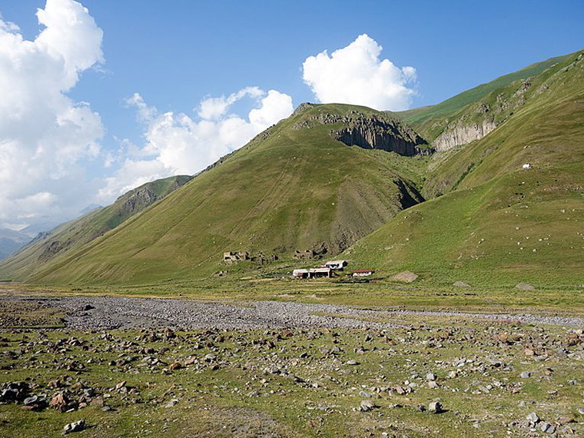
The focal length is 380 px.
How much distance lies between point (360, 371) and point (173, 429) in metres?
12.6

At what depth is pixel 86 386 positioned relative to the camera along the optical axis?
63.6 ft

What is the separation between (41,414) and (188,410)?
5.98 meters

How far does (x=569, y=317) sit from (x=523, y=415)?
43824mm

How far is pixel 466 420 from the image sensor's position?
15.3 metres

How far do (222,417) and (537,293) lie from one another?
80924 millimetres

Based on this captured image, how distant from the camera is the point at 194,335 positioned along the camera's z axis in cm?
3739

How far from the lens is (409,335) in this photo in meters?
36.1

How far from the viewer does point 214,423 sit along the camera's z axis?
1502 centimetres

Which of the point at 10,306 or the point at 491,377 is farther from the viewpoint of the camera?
the point at 10,306

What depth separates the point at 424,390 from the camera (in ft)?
63.6

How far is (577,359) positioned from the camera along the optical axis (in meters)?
23.5

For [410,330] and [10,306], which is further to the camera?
[10,306]

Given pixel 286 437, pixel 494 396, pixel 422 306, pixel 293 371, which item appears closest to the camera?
pixel 286 437

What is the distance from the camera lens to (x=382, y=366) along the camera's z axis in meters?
24.4

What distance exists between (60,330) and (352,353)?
33617mm

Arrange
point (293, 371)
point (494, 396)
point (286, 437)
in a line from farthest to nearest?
point (293, 371), point (494, 396), point (286, 437)

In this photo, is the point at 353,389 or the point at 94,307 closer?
the point at 353,389

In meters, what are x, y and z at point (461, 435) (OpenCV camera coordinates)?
(6.17, 7.91, 13.99)

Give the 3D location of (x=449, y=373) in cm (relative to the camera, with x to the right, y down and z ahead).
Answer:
(900, 884, 2190)

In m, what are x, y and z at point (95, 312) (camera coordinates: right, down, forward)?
(-34.95, 16.73, 66.82)

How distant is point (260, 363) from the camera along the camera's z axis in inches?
1003

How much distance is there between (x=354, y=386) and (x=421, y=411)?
485cm
